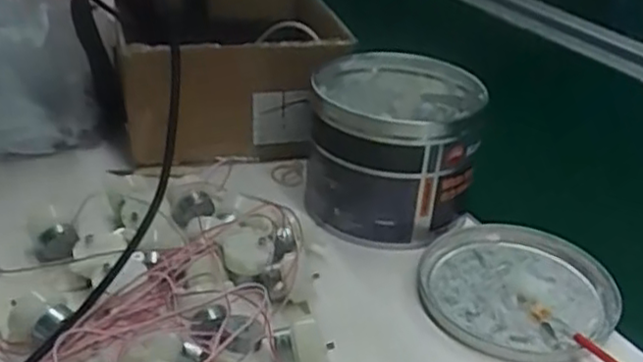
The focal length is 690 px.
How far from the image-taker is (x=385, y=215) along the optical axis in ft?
1.591

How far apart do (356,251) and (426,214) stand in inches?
2.22

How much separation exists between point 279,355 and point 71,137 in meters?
0.287

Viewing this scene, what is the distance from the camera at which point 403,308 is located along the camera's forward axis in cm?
43.9

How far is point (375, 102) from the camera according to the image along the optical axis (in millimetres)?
582

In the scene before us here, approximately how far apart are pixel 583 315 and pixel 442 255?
103 millimetres

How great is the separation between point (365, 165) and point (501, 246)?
0.121 m

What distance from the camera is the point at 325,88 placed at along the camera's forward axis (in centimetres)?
54.1

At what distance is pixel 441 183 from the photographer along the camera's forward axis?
0.478 metres

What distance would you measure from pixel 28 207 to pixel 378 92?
281mm

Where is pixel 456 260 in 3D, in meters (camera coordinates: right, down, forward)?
(0.097, 0.057, 0.488)

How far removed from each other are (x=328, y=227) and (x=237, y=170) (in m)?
0.106

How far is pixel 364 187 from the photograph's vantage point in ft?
1.574

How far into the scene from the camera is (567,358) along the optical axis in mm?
402

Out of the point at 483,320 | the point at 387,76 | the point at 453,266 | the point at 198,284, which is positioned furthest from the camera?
the point at 387,76

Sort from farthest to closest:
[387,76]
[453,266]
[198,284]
[387,76], [453,266], [198,284]

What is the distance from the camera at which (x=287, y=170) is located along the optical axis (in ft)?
1.938

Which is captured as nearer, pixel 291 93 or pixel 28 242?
pixel 28 242

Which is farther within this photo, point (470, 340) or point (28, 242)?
point (28, 242)

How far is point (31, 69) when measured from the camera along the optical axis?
0.529m

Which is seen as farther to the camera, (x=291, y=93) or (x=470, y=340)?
(x=291, y=93)

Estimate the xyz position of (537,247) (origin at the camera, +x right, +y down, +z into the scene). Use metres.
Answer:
(0.161, 0.050, 0.505)

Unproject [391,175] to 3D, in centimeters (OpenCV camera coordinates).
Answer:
(4.8, -0.4, 47.0)
